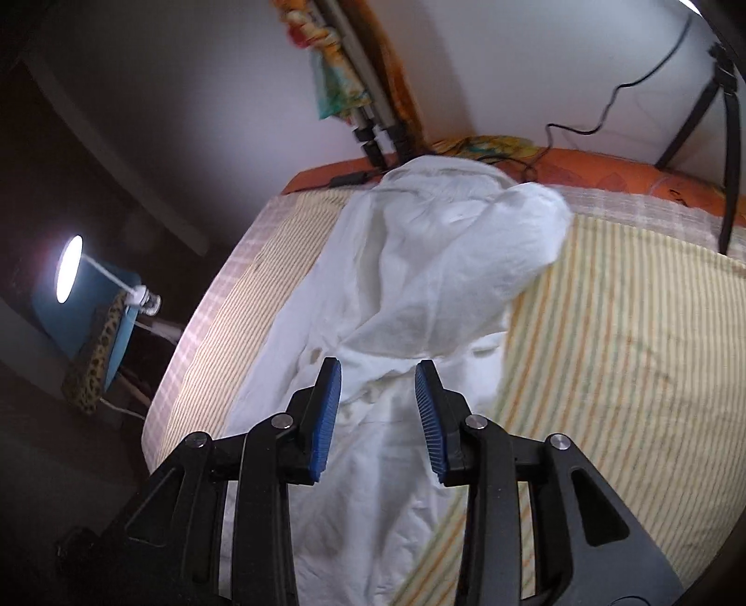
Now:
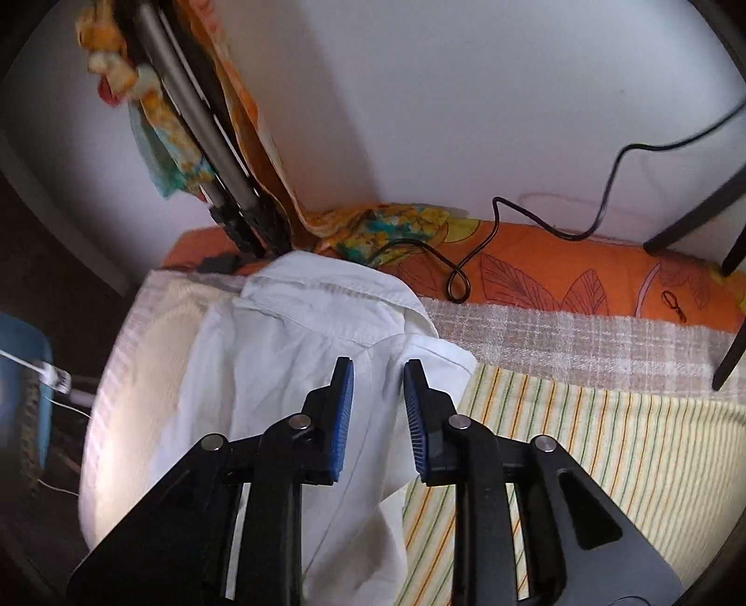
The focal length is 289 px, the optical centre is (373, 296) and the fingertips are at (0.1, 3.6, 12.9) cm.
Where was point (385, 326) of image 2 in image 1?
[490, 186]
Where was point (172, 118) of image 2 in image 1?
[346, 62]
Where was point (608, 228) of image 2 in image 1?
[626, 152]
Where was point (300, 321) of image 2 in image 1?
[430, 191]
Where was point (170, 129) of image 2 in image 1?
[342, 68]
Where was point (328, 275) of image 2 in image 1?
[448, 166]
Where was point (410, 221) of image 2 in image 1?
[496, 146]
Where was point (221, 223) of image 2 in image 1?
[361, 141]
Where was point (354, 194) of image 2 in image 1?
[458, 128]
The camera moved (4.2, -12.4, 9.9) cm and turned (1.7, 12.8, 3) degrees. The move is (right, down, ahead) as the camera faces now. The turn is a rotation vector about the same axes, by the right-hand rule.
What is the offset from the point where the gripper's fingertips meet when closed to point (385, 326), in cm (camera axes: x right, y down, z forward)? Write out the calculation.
In image 1: (490, 186)
Lens distortion: too large to triangulate
Estimated depth ≈ 17.4 cm
Right of the camera = (x - centre x) · depth / focal length = (385 - 373) · 17.4 / 289 = 0.7 cm
Down from the camera = (y - centre y) · depth / focal length = (326 - 296) · 17.4 / 289 = 1.8 cm
Offset = (right, down, depth) - fingertips = (0.7, 1.8, 17.4) - (0.1, 3.6, 12.9) = (0.6, -1.8, 4.5) cm
Between the fingers? no
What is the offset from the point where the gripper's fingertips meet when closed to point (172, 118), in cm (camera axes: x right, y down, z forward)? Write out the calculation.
In image 1: (346, 62)
Lens distortion: too large to triangulate
Estimated depth ≈ 13.6 cm
Right of the camera ≈ -14.2 cm
Down from the camera ≈ -12.5 cm
Offset = (right, down, depth) - fingertips = (-14.2, -12.5, 13.6) - (0.1, 3.6, 12.9) = (-14.3, -16.1, 0.7) cm
Between the fingers? no
